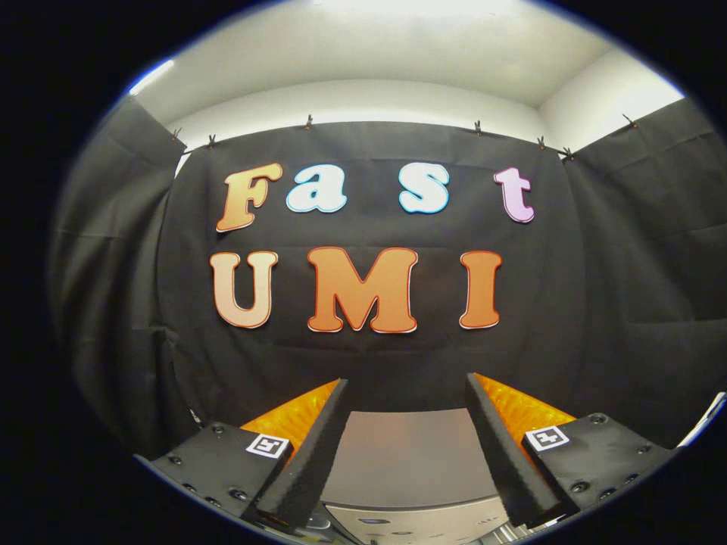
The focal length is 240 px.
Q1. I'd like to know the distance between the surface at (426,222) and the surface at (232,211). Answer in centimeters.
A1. Roughly 77.3 centimeters in a straight line.

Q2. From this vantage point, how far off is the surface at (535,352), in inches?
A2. I'd say 29.1 inches.

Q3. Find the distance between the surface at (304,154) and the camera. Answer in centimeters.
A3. Looks like 87.9 centimeters.

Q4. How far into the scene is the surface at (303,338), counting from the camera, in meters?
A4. Estimated at 0.800 meters.

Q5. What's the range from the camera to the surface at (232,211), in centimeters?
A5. Somewhere near 86.7 centimeters.

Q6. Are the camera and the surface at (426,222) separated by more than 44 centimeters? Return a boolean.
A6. true

